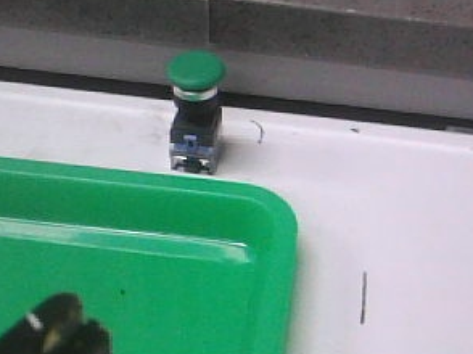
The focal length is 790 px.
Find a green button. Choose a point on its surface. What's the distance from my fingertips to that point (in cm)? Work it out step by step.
Where the fingertips would meet: pixel (333, 345), depth ~ 11.7 cm
Green button: pixel (198, 69), depth ~ 50.1 cm
Forward = object depth - fingertip depth = 50.1 - 11.7 = 38.4 cm
Right of the fingertips ~ -7.6 cm
Down from the fingertips ~ -6.9 cm
Straight-line distance = sqrt(forward**2 + right**2 + down**2) = sqrt(38.4**2 + (-7.6)**2 + (-6.9)**2) = 39.7 cm
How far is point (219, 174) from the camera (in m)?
0.537
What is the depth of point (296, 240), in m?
0.451
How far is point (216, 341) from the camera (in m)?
0.425
